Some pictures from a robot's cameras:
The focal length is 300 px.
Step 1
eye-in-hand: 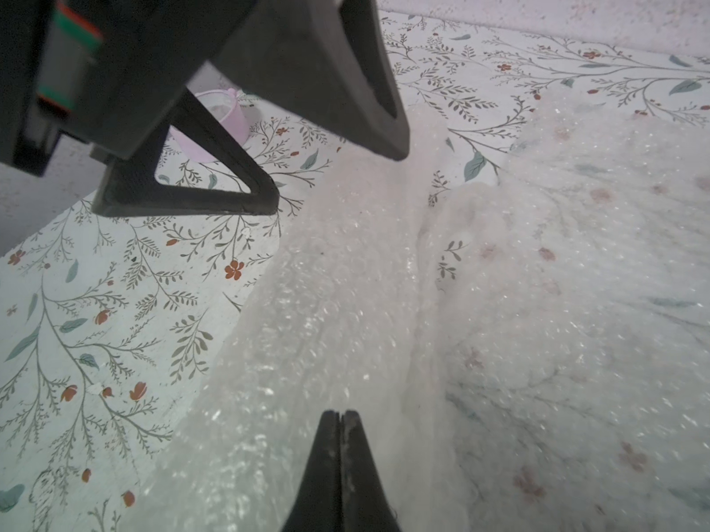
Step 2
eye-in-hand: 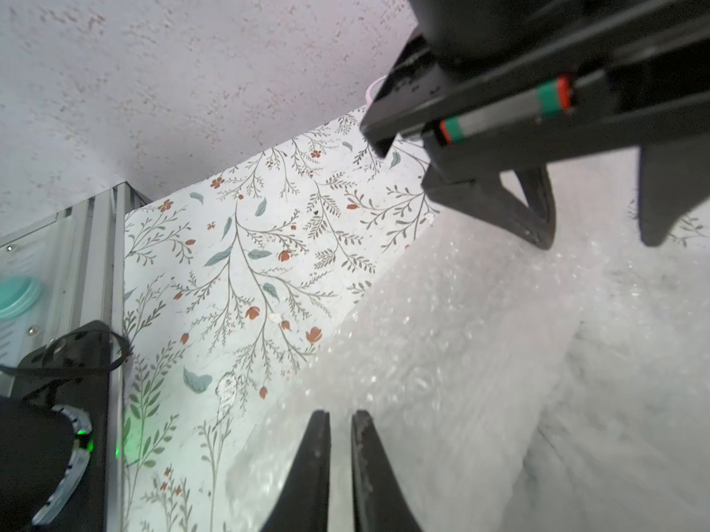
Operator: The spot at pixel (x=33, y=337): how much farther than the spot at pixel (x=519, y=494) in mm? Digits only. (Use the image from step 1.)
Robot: 81
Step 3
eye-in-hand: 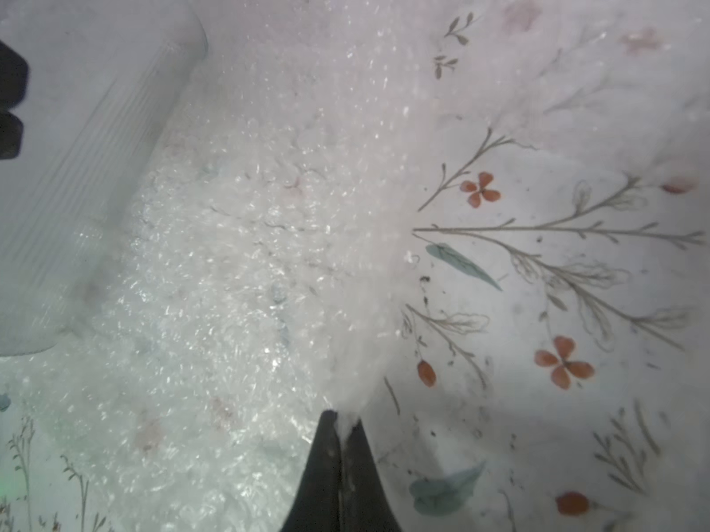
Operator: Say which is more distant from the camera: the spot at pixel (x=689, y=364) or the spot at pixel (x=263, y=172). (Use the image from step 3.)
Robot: spot at pixel (x=263, y=172)
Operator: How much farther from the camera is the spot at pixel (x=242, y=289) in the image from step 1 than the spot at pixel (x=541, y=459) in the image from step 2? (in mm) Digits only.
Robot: 77
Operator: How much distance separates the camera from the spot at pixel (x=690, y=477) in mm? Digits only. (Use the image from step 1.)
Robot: 156
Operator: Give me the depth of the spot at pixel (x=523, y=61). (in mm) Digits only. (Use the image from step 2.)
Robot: 67
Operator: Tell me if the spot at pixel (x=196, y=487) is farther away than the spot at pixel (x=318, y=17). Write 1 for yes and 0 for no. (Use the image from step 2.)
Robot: 0
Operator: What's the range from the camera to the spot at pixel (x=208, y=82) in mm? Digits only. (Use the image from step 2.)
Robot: 358
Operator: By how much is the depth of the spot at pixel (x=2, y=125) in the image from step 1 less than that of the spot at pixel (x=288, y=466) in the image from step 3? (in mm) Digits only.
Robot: 45
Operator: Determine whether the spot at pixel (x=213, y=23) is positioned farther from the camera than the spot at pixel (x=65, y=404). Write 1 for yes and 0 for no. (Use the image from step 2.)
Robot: 1
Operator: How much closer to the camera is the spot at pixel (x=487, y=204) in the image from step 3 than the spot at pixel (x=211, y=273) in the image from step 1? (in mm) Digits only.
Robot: 134
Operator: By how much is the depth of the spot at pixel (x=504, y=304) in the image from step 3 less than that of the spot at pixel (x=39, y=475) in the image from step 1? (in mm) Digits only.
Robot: 76
